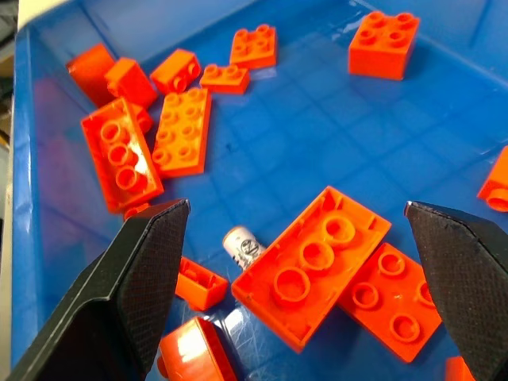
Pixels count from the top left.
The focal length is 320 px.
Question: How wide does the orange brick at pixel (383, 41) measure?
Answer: 0.033 m

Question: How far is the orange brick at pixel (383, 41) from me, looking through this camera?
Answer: 0.179 m

